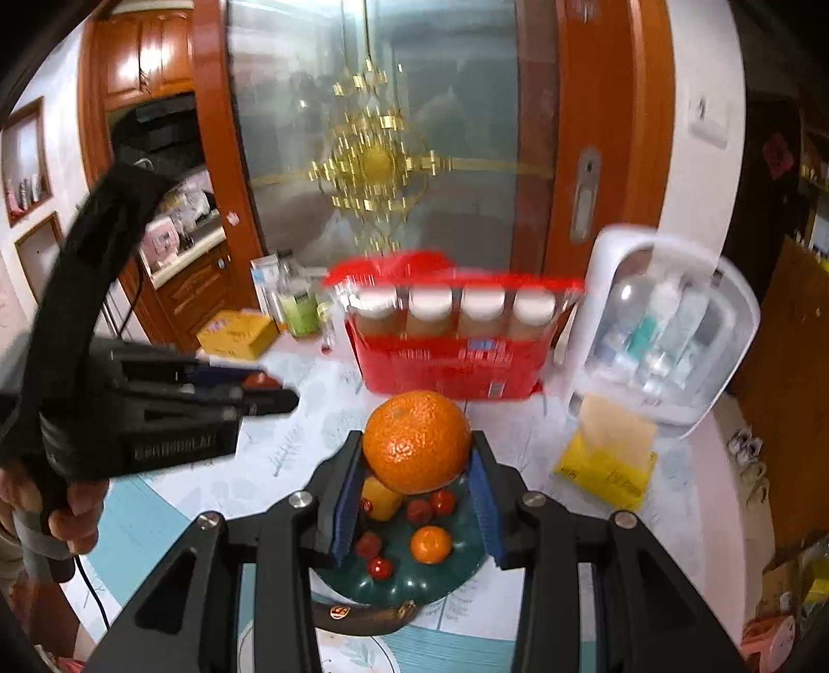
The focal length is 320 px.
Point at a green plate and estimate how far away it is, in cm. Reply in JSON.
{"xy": [418, 583], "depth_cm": 29.0}
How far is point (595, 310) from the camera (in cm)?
33.7
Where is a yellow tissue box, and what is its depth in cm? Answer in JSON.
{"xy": [243, 335], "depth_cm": 59.1}
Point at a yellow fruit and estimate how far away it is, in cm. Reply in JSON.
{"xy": [415, 438], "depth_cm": 9.6}
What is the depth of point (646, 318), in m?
0.38
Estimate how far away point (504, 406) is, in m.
0.49
